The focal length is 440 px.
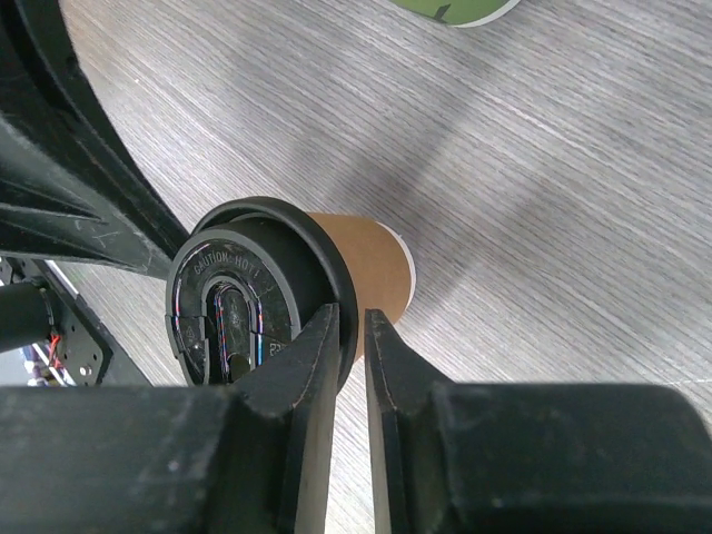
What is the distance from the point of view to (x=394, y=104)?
8.74 inches

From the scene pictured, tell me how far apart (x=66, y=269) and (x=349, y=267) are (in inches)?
15.12

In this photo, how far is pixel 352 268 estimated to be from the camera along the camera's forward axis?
16.5 cm

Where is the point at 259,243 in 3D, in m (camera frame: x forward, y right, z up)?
(0.144, -0.032, 0.008)

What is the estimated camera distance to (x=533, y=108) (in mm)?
189

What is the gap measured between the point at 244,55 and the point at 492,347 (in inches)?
8.83

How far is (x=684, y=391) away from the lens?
0.178 meters

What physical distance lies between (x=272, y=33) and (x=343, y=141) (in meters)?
0.081

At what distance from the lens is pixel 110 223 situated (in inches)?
6.25

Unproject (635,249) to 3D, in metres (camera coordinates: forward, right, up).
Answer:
(0.179, 0.115, 0.007)

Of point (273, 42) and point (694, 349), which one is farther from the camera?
point (273, 42)

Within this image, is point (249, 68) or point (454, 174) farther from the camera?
point (249, 68)

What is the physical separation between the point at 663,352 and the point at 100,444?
0.686 feet

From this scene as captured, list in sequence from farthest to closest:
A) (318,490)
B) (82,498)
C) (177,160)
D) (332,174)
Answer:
(177,160) → (332,174) → (318,490) → (82,498)

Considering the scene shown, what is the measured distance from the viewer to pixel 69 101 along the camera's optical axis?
0.146 meters

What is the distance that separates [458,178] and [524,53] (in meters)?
0.060

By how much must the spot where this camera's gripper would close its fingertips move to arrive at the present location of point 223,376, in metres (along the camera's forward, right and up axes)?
(0.016, -0.049, -0.024)

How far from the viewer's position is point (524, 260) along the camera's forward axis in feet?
0.663

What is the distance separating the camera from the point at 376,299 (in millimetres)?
179

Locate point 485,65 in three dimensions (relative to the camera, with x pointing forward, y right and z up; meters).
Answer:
(0.197, 0.058, 0.092)

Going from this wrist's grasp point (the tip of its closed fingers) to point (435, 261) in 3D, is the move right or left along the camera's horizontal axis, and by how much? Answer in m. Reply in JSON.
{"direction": "right", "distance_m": 0.043}

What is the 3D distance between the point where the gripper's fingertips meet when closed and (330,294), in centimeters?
1.1

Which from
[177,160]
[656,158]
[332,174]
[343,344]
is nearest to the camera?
[343,344]

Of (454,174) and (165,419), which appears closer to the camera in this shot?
(165,419)

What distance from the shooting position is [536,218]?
196 mm

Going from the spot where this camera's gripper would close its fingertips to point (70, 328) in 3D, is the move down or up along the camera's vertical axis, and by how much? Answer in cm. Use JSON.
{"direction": "down", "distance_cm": 4.2}

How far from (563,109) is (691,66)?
44mm
